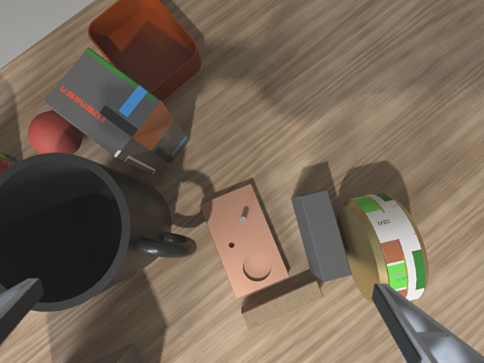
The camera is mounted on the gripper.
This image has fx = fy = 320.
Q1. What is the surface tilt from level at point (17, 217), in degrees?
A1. 90°.

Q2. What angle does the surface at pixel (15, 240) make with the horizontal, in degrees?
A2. 90°.

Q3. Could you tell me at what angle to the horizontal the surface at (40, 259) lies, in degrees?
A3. 89°.

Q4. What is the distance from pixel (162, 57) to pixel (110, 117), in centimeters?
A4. 14 cm.

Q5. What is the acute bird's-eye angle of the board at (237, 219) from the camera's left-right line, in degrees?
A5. 68°.

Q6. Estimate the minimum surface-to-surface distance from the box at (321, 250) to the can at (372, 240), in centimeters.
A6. 1 cm.

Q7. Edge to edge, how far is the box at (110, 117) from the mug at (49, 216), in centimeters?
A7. 1 cm.

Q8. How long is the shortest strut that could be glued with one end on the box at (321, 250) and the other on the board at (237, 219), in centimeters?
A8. 2 cm.

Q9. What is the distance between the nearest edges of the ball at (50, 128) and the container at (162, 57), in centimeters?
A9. 6 cm.

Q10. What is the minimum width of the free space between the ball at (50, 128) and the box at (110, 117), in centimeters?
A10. 2 cm.

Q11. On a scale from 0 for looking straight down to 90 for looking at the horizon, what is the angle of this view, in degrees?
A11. 6°.

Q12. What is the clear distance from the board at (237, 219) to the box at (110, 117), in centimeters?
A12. 5 cm.

